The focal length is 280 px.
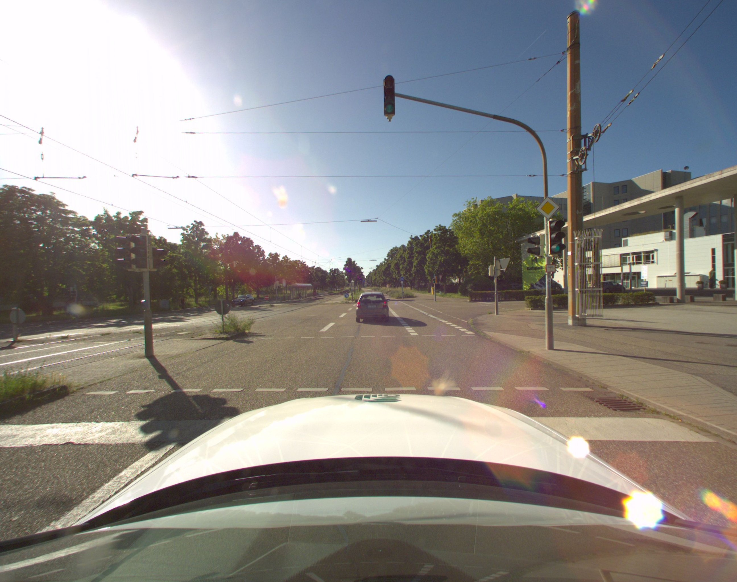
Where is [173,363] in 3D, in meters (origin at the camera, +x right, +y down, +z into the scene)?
(-4.68, 1.71, 6.43)

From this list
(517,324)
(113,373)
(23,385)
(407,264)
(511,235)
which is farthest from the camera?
(407,264)

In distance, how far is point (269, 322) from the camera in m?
15.4

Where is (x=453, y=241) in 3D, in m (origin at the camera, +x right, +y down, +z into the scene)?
(12.05, -7.10, 41.70)

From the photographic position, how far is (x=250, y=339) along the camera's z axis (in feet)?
31.7

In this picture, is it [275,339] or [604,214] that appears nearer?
[275,339]

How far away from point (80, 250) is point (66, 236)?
62.3 inches

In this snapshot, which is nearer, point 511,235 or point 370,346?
point 370,346

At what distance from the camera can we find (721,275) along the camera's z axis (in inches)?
1613

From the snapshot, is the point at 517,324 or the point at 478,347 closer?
the point at 478,347

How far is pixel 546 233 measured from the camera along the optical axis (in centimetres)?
3493

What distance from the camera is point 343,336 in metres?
9.62

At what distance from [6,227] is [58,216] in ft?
12.3

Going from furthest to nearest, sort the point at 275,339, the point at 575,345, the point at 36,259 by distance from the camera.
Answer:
1. the point at 36,259
2. the point at 275,339
3. the point at 575,345

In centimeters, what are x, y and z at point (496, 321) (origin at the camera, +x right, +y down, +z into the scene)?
(577, 147, 1290)

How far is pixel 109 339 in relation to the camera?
1085 centimetres

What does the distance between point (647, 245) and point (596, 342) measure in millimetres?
61274

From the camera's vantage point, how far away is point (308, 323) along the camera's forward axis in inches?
558

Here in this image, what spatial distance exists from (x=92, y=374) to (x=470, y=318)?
14.1m

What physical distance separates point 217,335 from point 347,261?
3483 centimetres

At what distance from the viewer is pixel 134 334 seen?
1231 centimetres

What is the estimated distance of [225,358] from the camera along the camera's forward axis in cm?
669

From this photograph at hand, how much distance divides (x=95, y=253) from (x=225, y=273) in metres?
24.6
